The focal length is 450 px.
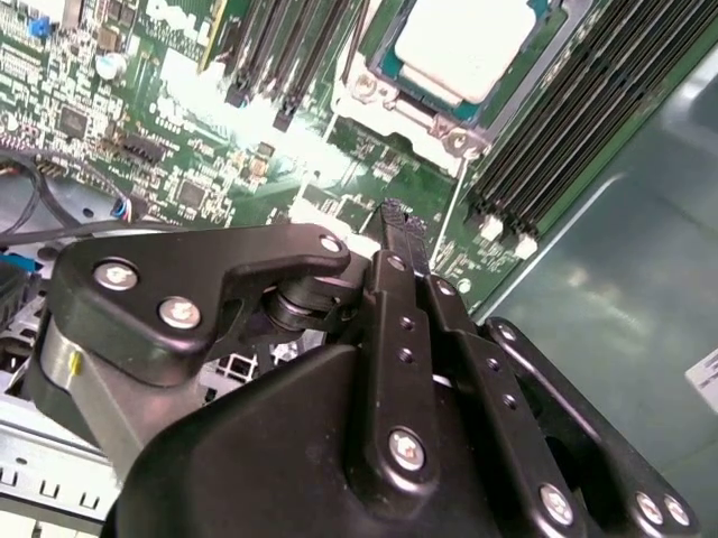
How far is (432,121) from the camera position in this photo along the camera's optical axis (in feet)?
0.621

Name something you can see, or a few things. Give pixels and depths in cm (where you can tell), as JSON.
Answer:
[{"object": "cover", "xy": [408, 112], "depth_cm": 18.7}, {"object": "board", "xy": [226, 179], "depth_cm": 21.2}, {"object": "case wall", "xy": [606, 303], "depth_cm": 17.3}, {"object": "cpu", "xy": [467, 40], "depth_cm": 17.0}, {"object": "thin wire lever", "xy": [448, 216]}]

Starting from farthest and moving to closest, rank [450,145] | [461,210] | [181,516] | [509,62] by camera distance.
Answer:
[461,210] > [450,145] > [509,62] > [181,516]

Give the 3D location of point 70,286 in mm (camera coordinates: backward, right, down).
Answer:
(-65, -42, 3)

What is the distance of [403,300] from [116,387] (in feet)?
0.199

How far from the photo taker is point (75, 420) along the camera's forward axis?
7.7 centimetres

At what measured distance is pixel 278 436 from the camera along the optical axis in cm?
6.3

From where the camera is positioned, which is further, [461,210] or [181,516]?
[461,210]

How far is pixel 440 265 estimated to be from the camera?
23.5 centimetres

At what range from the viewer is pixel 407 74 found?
17.8cm

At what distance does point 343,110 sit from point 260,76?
0.036m

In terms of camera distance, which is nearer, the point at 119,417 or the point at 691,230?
the point at 119,417

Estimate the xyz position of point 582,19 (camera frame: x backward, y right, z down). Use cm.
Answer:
(-17.1, 8.8, -9.6)

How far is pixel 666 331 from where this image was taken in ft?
0.476

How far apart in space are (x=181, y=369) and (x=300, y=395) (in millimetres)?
19

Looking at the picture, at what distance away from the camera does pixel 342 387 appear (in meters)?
0.078

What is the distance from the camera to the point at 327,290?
0.111 metres
